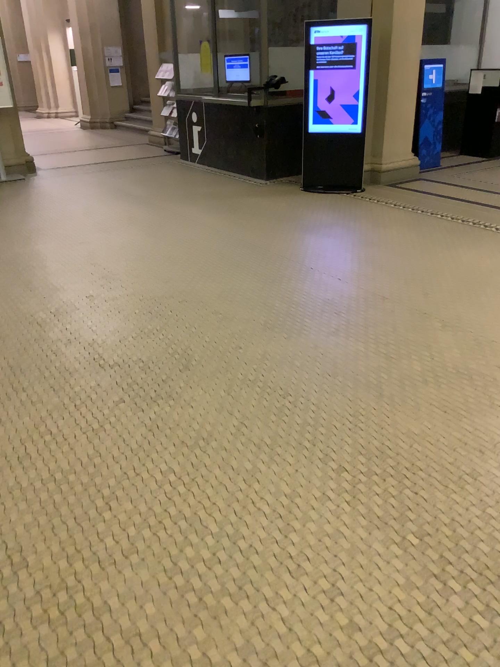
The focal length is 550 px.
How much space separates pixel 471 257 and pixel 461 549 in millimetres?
3131

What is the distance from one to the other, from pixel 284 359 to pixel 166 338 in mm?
726

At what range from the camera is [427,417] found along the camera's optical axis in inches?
97.2

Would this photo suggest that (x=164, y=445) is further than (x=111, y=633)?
Yes

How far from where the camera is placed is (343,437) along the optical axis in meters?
2.35

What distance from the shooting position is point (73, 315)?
11.7 feet

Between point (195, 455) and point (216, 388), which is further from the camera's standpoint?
point (216, 388)

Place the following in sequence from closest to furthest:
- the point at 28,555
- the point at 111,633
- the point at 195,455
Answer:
the point at 111,633 < the point at 28,555 < the point at 195,455

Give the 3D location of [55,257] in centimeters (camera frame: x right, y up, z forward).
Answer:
(-163, 57, 462)

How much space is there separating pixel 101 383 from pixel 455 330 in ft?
6.67

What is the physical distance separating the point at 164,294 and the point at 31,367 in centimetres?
115

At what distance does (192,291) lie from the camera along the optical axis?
153 inches

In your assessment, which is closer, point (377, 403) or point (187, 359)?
point (377, 403)

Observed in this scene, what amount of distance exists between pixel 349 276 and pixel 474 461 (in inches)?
83.9

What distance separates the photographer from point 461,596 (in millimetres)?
1636

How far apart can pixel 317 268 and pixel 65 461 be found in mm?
2583

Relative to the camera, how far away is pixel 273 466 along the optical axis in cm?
219

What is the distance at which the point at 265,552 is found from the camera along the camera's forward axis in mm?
1800

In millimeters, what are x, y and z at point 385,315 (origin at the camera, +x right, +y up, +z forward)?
(859, 69, 3477)

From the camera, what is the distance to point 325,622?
157cm

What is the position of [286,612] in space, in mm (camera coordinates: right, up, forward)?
(109, -830, 1604)

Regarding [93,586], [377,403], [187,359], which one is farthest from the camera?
[187,359]

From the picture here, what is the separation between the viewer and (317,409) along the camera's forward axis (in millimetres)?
2557
